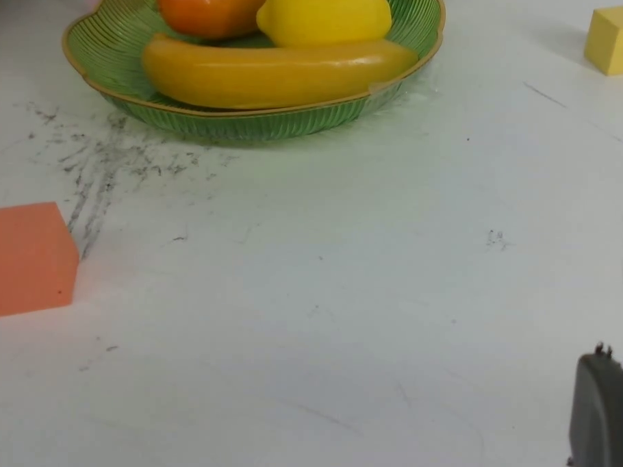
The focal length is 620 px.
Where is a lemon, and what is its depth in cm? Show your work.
Position in the image: (304, 18)
Endpoints: (257, 19), (391, 19)
Size in pixels = 391 - 257 = 134 px
Physical size ≈ 8.6 cm
Depth = focal length × physical size / size in pixels = 620 × 8.6 / 134 = 39.8 cm
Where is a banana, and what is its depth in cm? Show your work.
Position in the image: (209, 76)
Endpoints: (144, 70), (396, 77)
Size in pixels = √((396 - 144)² + (77 - 70)²) = 252 px
Physical size ≈ 15.8 cm
Depth = focal length × physical size / size in pixels = 620 × 15.8 / 252 = 38.9 cm
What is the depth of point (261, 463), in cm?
22.7
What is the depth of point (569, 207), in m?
0.329
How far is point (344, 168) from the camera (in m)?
0.358
